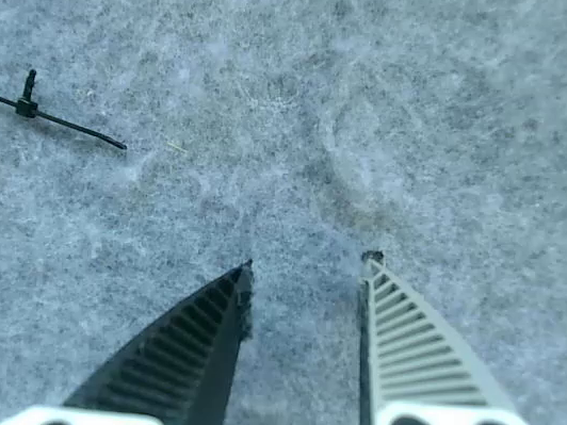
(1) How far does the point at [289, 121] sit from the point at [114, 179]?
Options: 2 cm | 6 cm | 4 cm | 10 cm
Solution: 6 cm
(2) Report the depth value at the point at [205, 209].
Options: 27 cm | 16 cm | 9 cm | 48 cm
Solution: 16 cm
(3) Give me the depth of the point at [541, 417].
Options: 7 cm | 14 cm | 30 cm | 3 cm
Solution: 14 cm
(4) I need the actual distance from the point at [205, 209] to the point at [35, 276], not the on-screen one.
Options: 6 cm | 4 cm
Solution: 6 cm
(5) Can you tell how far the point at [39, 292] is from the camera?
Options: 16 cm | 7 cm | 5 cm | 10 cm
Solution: 16 cm
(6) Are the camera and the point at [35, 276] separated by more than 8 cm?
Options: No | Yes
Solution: Yes
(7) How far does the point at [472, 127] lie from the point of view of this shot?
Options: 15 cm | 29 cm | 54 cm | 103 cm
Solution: 15 cm
